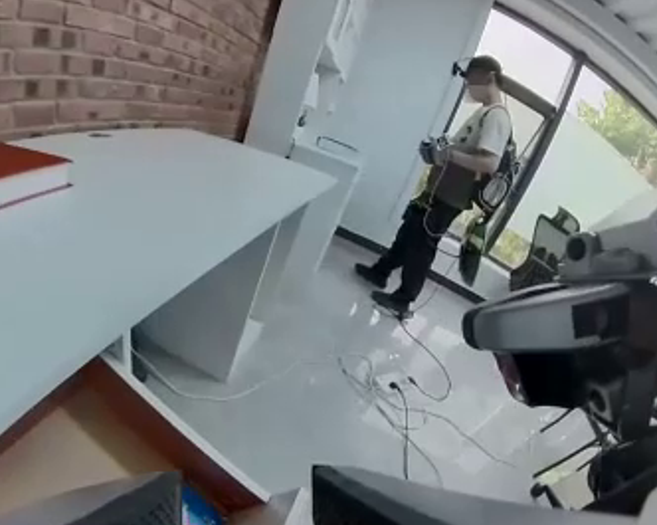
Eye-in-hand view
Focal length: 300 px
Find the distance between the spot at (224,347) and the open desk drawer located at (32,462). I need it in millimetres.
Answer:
It's about 736 mm.
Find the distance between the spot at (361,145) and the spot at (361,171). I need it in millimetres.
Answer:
It's about 1062 mm.
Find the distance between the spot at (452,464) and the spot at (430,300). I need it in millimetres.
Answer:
It's about 1523 mm.
